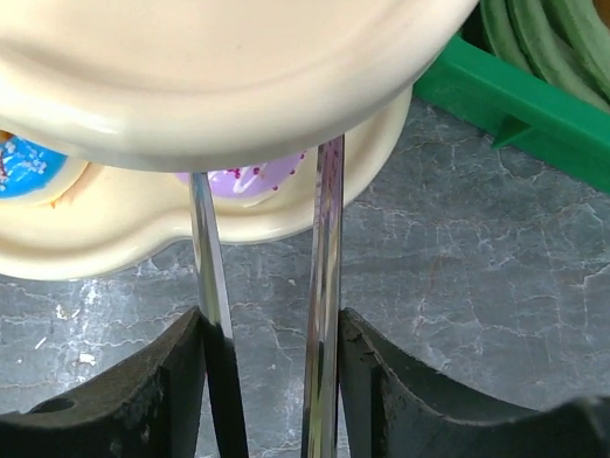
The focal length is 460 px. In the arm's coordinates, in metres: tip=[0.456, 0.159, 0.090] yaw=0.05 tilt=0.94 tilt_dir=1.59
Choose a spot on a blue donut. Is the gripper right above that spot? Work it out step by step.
Blue donut: pixel (13, 168)
Going straight down, the gripper lands at: (263, 309)
Error right in the picture ≈ -0.103 m
Error up in the picture ≈ 0.059 m
Picture right, in the arm's axes = (cos(yaw), sin(yaw)) = (cos(0.05), sin(0.05)) = (0.999, 0.050)
Picture up, in the arm's axes = (-sin(yaw), cos(yaw)) = (-0.050, 0.999)
Move = error right × picture right + error up × picture up = -0.103 × (0.999, 0.050) + 0.059 × (-0.050, 0.999) = (-0.106, 0.054) m
Goal = tip + move = (0.456, 0.159) + (-0.106, 0.054) = (0.350, 0.213) m
Length of the move = √((-0.106)² + 0.054²) = 0.119 m
Lined up (within 0.02 m)? 0.119 ≥ 0.02, so no
